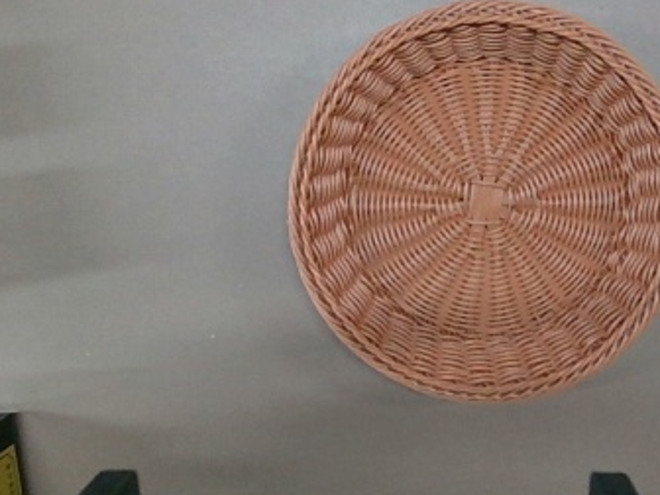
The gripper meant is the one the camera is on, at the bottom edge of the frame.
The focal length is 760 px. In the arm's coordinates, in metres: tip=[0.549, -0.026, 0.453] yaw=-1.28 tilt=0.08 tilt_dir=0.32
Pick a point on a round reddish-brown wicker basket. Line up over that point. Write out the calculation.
Round reddish-brown wicker basket: at (490, 199)
Spot straight below the gripper: (410, 257)
Offset right in the image ~ 0.063 m
Offset up in the image ~ 0.045 m
Image right, in the arm's axes = (cos(yaw), sin(yaw)) = (cos(-1.28), sin(-1.28)) = (0.287, -0.958)
Image up, in the arm's axes = (-sin(yaw), cos(yaw)) = (0.958, 0.287)
Move = offset right * image right + offset up * image up = 0.063 * (0.287, -0.958) + 0.045 * (0.958, 0.287) = (0.061, -0.047) m
Target = tip + move = (0.549, -0.026) + (0.061, -0.047) = (0.610, -0.073) m
Length of the move = sqrt(0.061**2 + (-0.047)**2) = 0.077 m
Lined up before the move (within 0.02 m)? 0.077 >= 0.02, so no
